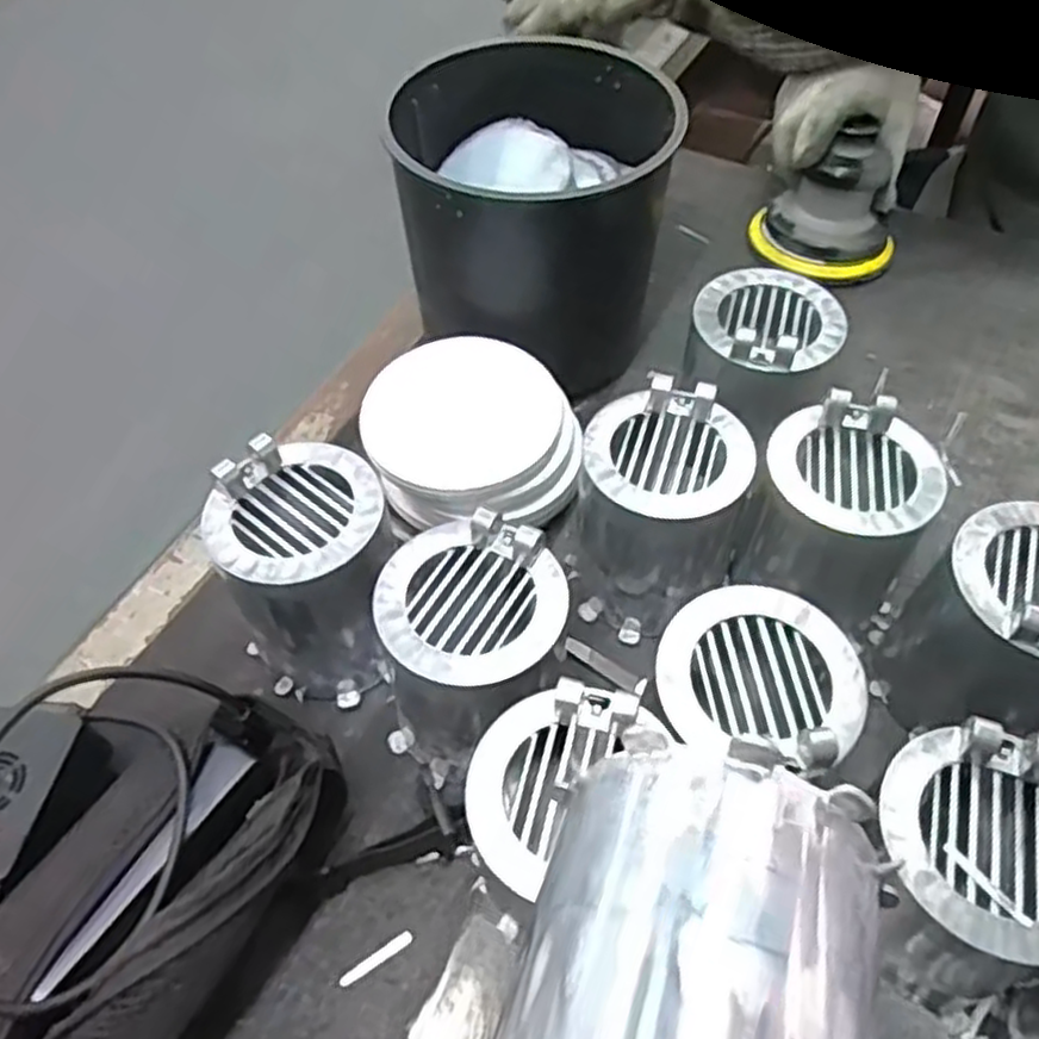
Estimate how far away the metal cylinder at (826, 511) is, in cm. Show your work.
Opposite edges: (895, 398), (806, 601)
Physical size ≈ 12.1 cm
Size in pixels = sqrt((895 - 806)^2 + (601 - 398)^2) = 222 px
Focal length ≈ 860 px
Depth = focal length * physical size / size in pixels = 860 * 12.1 / 222 = 46.9 cm
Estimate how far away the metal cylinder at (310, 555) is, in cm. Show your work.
Opposite edges: (301, 442), (301, 697)
Physical size ≈ 13.5 cm
Size in pixels = 697 - 442 = 255 px
Depth = focal length * physical size / size in pixels = 860 * 13.5 / 255 = 45.5 cm
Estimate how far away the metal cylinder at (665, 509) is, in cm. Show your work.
Opposite edges: (662, 373), (633, 644)
Physical size ≈ 15.2 cm
Size in pixels = sqrt((662 - 633)^2 + (644 - 373)^2) = 273 px
Depth = focal length * physical size / size in pixels = 860 * 15.2 / 273 = 47.9 cm
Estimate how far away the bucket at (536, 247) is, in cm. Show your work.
Opposite edges: (570, 39), (570, 398)
Physical size ≈ 23.9 cm
Size in pixels = 398 - 39 = 359 px
Depth = focal length * physical size / size in pixels = 860 * 23.9 / 359 = 57.3 cm
